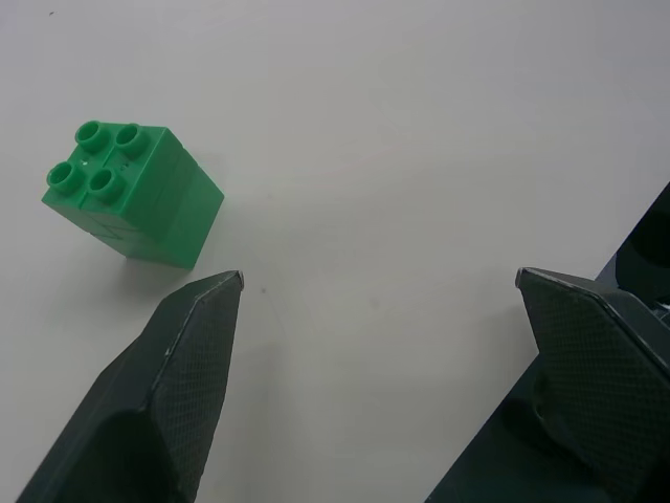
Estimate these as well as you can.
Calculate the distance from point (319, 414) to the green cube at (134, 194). 7.8 cm
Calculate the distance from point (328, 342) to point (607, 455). 6.7 cm
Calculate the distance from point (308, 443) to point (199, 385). 4.3 cm
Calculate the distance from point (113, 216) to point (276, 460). 7.8 cm
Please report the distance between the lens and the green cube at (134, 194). 11.4 cm
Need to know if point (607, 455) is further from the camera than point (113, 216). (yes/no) no
